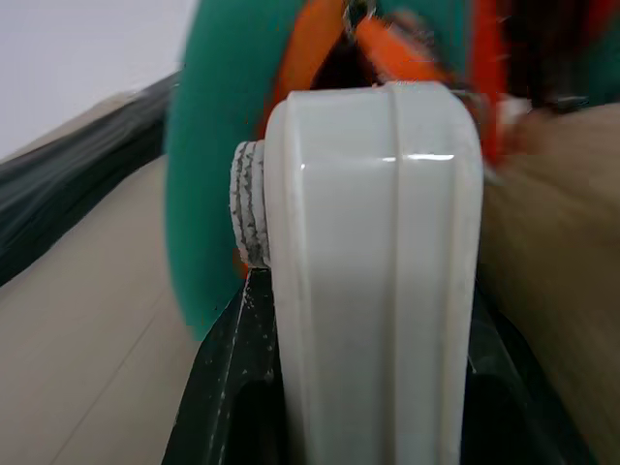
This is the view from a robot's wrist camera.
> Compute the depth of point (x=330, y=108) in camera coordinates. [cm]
6
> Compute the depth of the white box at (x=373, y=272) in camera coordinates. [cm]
6
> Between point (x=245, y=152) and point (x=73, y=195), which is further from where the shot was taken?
point (x=73, y=195)
